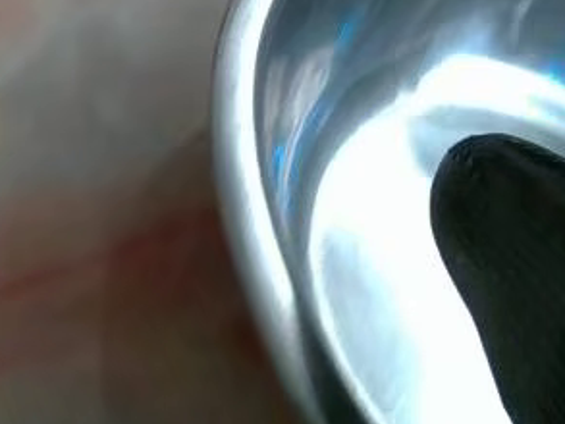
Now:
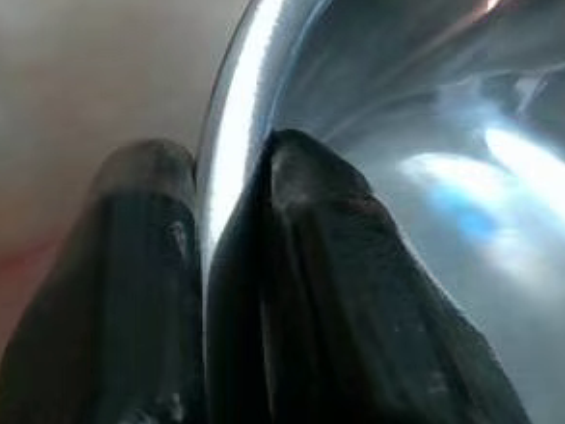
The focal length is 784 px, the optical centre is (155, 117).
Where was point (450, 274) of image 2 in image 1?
hidden
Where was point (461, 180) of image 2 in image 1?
hidden
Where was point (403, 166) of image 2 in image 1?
hidden
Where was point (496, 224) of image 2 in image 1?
out of view
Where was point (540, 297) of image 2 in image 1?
out of view
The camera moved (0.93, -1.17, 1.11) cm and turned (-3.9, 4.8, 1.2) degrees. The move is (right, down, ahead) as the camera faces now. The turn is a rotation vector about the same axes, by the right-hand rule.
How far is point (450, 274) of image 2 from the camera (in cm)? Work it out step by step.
In image 1: hidden, so can't triangulate
Depth ≈ 15.8 cm
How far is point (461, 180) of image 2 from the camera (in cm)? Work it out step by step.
In image 1: hidden, so can't triangulate
Depth ≈ 16.4 cm
